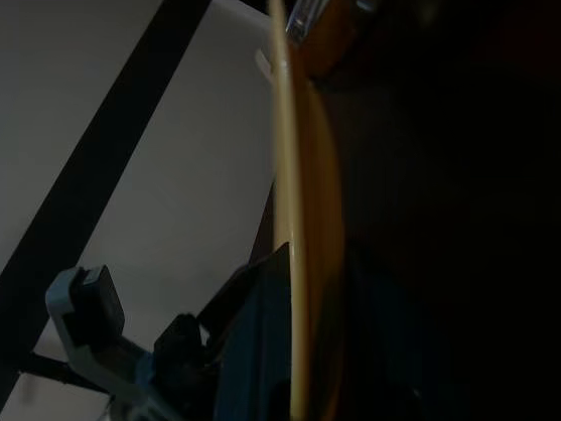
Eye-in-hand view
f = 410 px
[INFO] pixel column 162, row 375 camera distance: 0.22 m
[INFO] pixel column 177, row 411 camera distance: 0.22 m
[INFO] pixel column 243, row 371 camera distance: 0.07 m
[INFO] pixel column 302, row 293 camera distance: 0.07 m
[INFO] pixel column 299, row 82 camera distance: 0.09 m
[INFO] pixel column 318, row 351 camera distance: 0.07 m
